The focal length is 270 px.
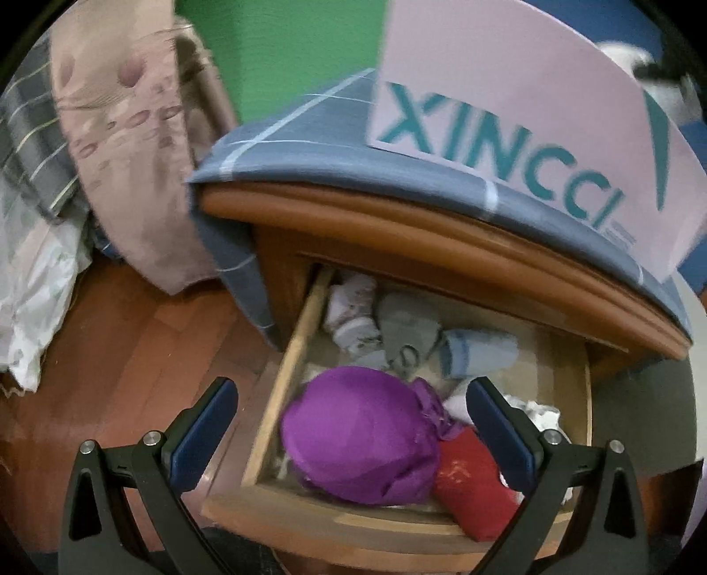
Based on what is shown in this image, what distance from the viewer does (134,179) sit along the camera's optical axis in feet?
1.211

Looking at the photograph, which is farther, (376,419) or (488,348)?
(488,348)

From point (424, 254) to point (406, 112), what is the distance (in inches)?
3.11

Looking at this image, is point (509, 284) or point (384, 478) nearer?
point (509, 284)

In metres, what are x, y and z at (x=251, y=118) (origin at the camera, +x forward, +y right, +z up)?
(0.471, -0.220, 0.399)

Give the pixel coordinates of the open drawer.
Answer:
(287, 367)

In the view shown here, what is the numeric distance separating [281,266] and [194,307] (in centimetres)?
51.4

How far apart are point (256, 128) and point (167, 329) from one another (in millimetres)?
614

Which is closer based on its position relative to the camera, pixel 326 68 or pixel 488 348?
pixel 488 348

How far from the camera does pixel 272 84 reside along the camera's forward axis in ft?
1.367

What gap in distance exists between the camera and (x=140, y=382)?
484 mm

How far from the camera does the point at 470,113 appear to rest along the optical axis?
108 millimetres

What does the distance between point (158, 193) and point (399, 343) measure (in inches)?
20.58

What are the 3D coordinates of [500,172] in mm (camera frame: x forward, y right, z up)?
(129, 87, 74)

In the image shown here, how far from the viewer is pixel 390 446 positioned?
0.635 ft

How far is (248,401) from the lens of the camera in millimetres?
508

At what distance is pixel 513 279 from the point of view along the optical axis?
4.79 inches

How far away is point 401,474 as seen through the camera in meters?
0.191
